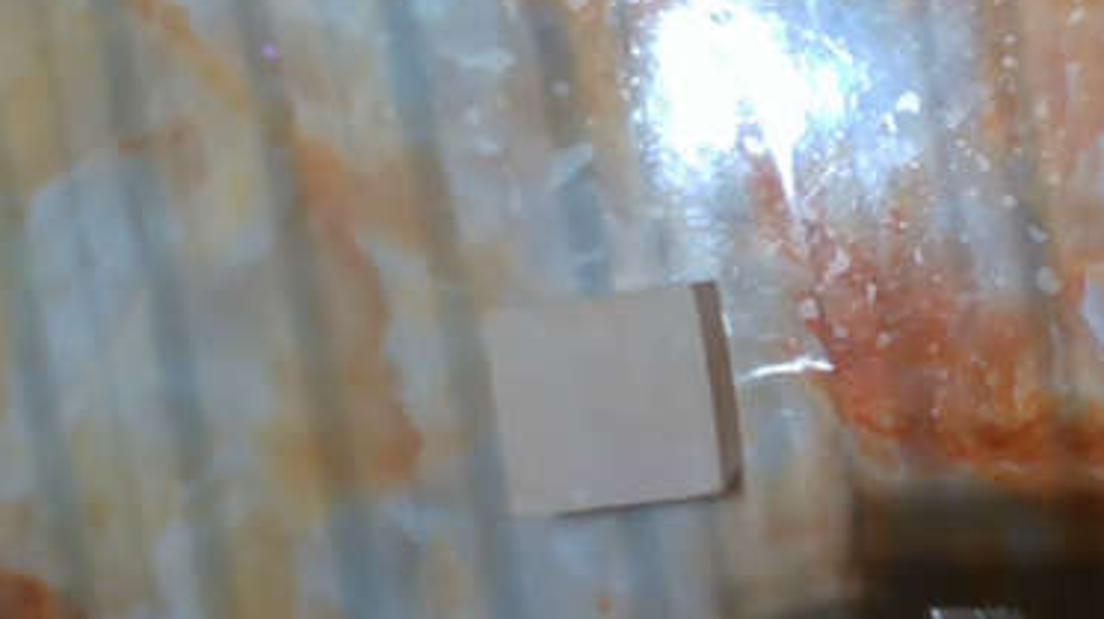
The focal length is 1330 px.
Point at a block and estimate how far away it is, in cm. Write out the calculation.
Pixel: (611, 380)
Edge pixels: (600, 301), (628, 504)
Apparent span = √((628 − 600)² + (504 − 301)²) = 205 px
Actual span ≈ 5.5 cm
Distance = focal length × actual span ÷ apparent span = 1330 × 5.5 ÷ 205 = 35.7 cm
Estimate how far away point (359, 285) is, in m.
0.420
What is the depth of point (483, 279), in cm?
41.9
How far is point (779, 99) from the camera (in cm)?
41.2
